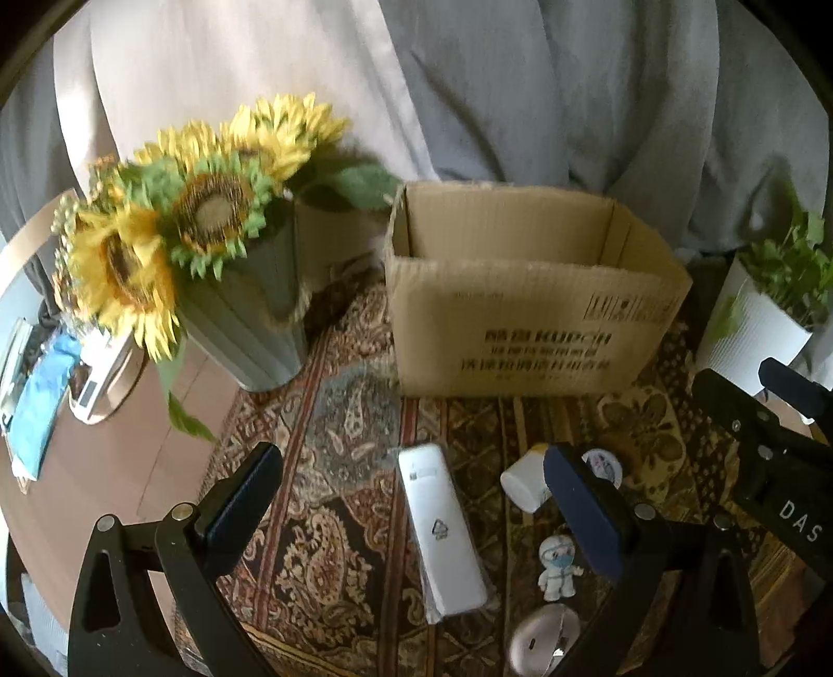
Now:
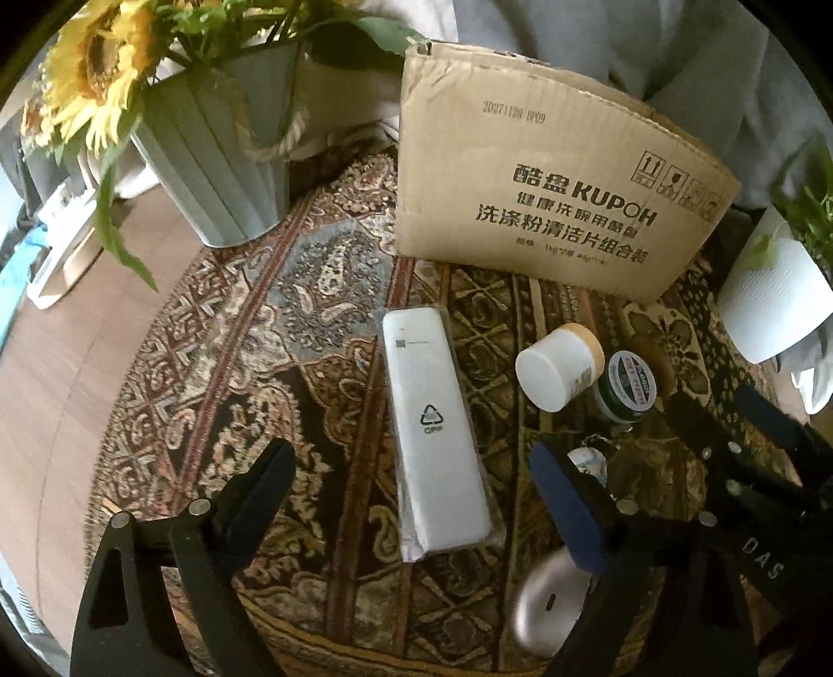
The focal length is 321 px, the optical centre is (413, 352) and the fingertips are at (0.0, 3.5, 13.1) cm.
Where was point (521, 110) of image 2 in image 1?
[482, 293]
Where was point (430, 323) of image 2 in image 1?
[433, 457]
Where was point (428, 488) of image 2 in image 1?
[441, 574]
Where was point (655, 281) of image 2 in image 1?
[623, 376]
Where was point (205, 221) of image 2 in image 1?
[241, 374]
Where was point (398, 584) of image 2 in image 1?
[426, 639]
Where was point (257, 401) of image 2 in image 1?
[313, 524]
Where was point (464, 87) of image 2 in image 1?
[434, 284]
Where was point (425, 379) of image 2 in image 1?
[433, 502]
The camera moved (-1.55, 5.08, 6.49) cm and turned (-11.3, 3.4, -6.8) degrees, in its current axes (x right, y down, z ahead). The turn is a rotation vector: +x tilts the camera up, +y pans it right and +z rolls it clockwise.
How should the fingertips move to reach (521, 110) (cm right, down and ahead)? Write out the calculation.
In image 1: (482, 293)
Lens distortion: too large to triangulate
Depth ≈ 11.7 cm
Right of the camera ≈ 5.3 cm
Down from the camera ≈ -11.9 cm
From the fingertips = (right, down, depth) - fingertips = (5.3, -11.9, 11.7) - (0.0, 3.5, 13.1) = (5.3, -15.4, -1.4) cm
Between the fingers? no
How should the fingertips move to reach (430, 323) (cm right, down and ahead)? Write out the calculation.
In image 1: (433, 457)
Lens distortion: too large to triangulate
Depth ≈ 18.7 cm
Right of the camera = (x - centre x) · depth / focal length = (430 - 413) · 18.7 / 321 = 1.0 cm
Down from the camera = (y - centre y) · depth / focal length = (323 - 352) · 18.7 / 321 = -1.7 cm
From the fingertips = (right, down, depth) - fingertips = (1.0, -1.7, 18.7) - (0.0, 3.5, 13.1) = (1.0, -5.2, 5.6) cm
Between the fingers? no
